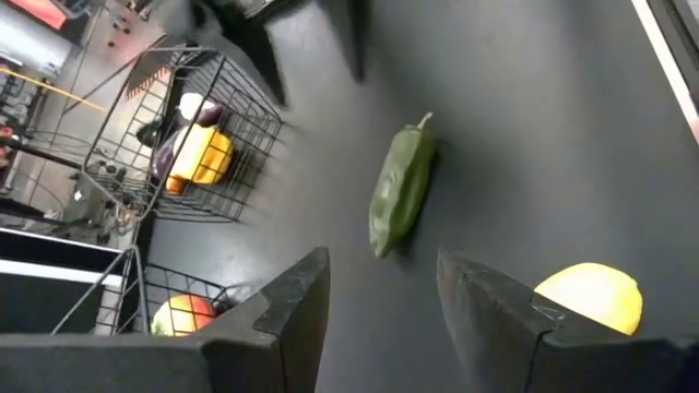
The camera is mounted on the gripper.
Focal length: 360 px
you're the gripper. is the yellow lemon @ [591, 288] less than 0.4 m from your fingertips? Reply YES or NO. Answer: YES
